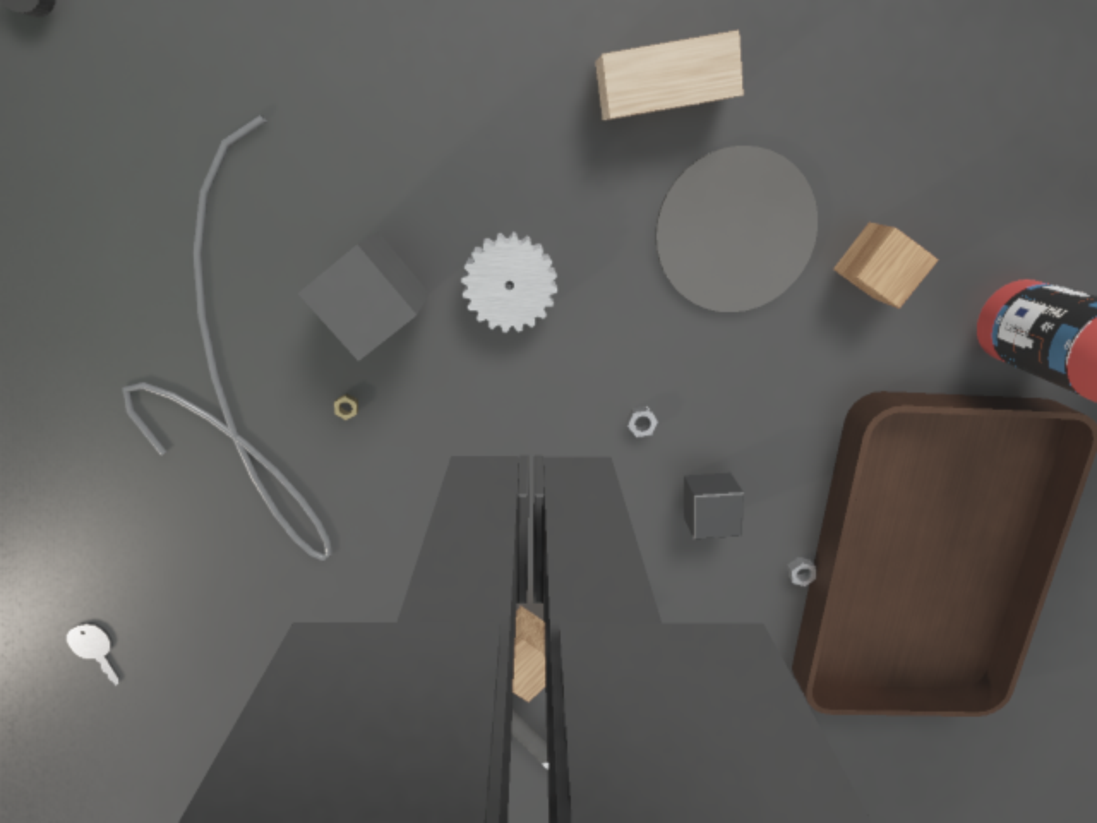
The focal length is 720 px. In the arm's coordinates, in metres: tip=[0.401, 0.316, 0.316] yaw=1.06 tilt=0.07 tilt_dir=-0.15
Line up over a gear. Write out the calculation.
Gear: pixel (509, 297)
Going straight down, the gripper lands at: (520, 280)
Offset right in the image: about -0.006 m
Offset up in the image: about -0.009 m
Image right, in the arm's axes = (cos(yaw), sin(yaw)) = (cos(1.06), sin(1.06)) = (0.489, 0.872)
Image up, in the arm's axes = (-sin(yaw), cos(yaw)) = (-0.872, 0.489)
Move = offset right * image right + offset up * image up = -0.006 * (0.489, 0.872) + (-0.009) * (-0.872, 0.489) = (0.005, -0.010) m
Target = tip + move = (0.401, 0.316) + (0.005, -0.010) = (0.406, 0.306) m
Distance to move = sqrt(0.005^2 + (-0.010)^2) = 0.011 m
Lined up to begin with (within 0.02 m)? 0.011 < 0.02, so yes
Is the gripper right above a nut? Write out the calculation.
Nut: pixel (647, 427)
Going straight down, the gripper lands at: (520, 280)
Offset right in the image: about 0.079 m
Offset up in the image: about -0.094 m
Image right, in the arm's axes = (cos(yaw), sin(yaw)) = (cos(1.06), sin(1.06)) = (0.489, 0.872)
Image up, in the arm's axes = (-sin(yaw), cos(yaw)) = (-0.872, 0.489)
Move = offset right * image right + offset up * image up = 0.079 * (0.489, 0.872) + (-0.094) * (-0.872, 0.489) = (0.121, 0.023) m
Target = tip + move = (0.401, 0.316) + (0.121, 0.023) = (0.522, 0.339) m
Distance to move = sqrt(0.121^2 + 0.023^2) = 0.123 m
Lined up (within 0.02 m)? 0.123 >= 0.02, so no
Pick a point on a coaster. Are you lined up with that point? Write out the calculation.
Coaster: pixel (736, 228)
Going straight down, the gripper lands at: (520, 280)
Offset right in the image: about 0.122 m
Offset up in the image: about 0.027 m
Image right, in the arm's axes = (cos(yaw), sin(yaw)) = (cos(1.06), sin(1.06)) = (0.489, 0.872)
Image up, in the arm's axes = (-sin(yaw), cos(yaw)) = (-0.872, 0.489)
Move = offset right * image right + offset up * image up = 0.122 * (0.489, 0.872) + 0.027 * (-0.872, 0.489) = (0.036, 0.120) m
Target = tip + move = (0.401, 0.316) + (0.036, 0.120) = (0.437, 0.436) m
Distance to move = sqrt(0.036^2 + 0.120^2) = 0.125 m
Lined up (within 0.02 m)? 0.125 >= 0.02, so no
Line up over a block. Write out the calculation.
Block: pixel (669, 74)
Going straight down, the gripper lands at: (520, 280)
Offset right in the image: about 0.073 m
Offset up in the image: about 0.104 m
Image right, in the arm's axes = (cos(yaw), sin(yaw)) = (cos(1.06), sin(1.06)) = (0.489, 0.872)
Image up, in the arm's axes = (-sin(yaw), cos(yaw)) = (-0.872, 0.489)
Move = offset right * image right + offset up * image up = 0.073 * (0.489, 0.872) + 0.104 * (-0.872, 0.489) = (-0.055, 0.115) m
Target = tip + move = (0.401, 0.316) + (-0.055, 0.115) = (0.346, 0.431) m
Distance to move = sqrt((-0.055)^2 + 0.115^2) = 0.127 m
Lined up to begin with (within 0.02 m)? 0.127 >= 0.02, so no
